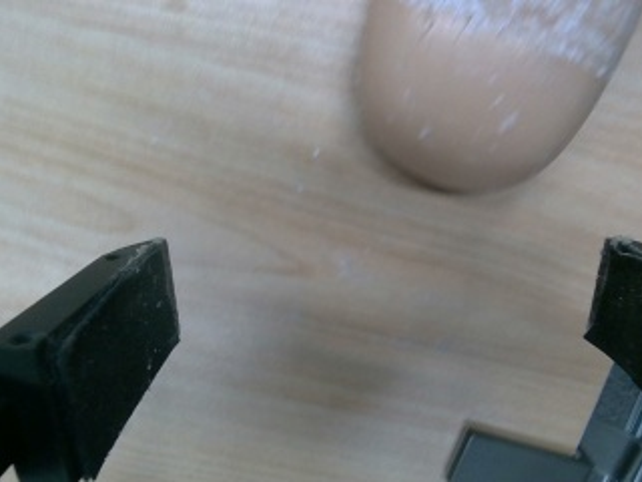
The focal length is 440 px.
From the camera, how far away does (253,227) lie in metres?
0.124

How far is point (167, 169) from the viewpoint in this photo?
12.2 centimetres

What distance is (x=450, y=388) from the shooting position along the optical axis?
0.133m

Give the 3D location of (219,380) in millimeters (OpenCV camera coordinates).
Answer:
(-31, 43, 136)

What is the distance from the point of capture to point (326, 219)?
0.123m

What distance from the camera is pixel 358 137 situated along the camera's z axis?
11.7 centimetres

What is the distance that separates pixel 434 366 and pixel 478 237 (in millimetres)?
42

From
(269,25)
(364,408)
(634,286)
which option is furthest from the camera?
(364,408)

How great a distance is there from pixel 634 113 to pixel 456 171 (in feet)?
0.195

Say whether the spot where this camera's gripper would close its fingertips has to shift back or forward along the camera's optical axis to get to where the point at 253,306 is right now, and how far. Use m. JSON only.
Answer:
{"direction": "forward", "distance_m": 0.019}

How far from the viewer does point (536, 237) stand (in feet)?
0.395

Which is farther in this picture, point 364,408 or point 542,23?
point 364,408

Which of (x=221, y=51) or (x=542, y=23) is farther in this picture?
(x=221, y=51)

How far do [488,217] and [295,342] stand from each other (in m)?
0.067

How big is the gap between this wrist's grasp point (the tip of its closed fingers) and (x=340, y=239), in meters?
0.019

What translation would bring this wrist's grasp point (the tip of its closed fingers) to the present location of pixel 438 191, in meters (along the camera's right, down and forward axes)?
(0.014, -0.020, 0.008)

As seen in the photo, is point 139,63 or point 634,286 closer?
point 634,286

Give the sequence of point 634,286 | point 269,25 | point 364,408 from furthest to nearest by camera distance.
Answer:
point 364,408, point 269,25, point 634,286

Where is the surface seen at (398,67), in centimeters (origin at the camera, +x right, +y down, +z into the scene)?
(1.6, -3.7, 9.1)

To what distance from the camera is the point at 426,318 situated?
0.128m

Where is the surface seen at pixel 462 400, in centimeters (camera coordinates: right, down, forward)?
(4.5, 5.0, 13.4)

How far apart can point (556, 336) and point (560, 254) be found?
0.086ft

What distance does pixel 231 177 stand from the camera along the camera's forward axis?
0.398 feet

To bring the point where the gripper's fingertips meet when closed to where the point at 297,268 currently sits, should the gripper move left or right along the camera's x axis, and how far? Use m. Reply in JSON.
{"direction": "left", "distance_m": 0.025}

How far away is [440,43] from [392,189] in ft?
0.138

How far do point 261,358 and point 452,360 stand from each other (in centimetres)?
5.8

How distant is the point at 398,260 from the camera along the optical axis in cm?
12.4
